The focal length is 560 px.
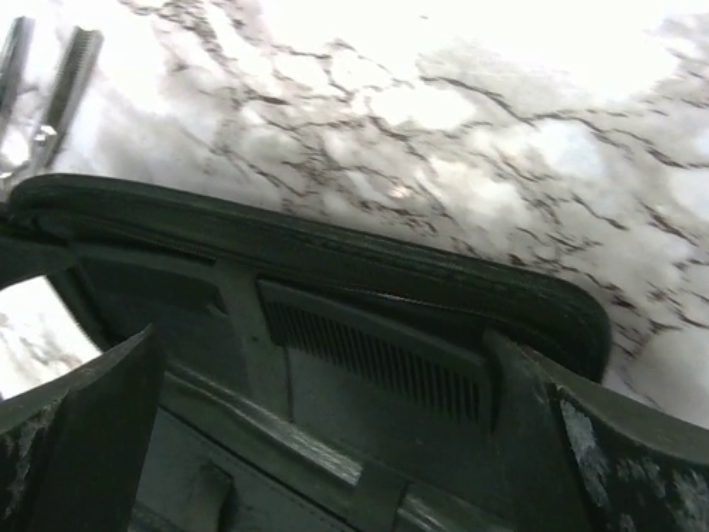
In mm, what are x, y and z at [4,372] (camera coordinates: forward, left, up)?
(377, 242, -74)

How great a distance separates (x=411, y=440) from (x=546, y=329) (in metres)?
0.074

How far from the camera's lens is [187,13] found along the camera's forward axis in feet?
0.727

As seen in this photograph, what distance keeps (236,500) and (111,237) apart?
132mm

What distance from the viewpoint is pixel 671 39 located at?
137 mm

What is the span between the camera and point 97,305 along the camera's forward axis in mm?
254

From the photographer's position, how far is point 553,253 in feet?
0.530

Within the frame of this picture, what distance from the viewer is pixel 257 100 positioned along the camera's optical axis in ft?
0.690

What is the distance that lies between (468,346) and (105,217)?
13.4cm

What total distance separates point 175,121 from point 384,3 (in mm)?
108

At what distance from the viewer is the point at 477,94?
165 mm

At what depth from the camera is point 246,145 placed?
0.218 meters

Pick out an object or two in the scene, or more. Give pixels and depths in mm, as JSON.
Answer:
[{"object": "black comb", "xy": [376, 353], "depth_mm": 173}]

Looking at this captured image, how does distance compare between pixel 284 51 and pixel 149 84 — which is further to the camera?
pixel 149 84

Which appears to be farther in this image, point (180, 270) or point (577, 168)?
point (180, 270)

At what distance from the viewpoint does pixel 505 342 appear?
13.3 centimetres

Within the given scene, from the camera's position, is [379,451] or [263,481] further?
[263,481]

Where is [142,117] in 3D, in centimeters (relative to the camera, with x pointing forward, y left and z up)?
(24.8, 9.5, 6.7)
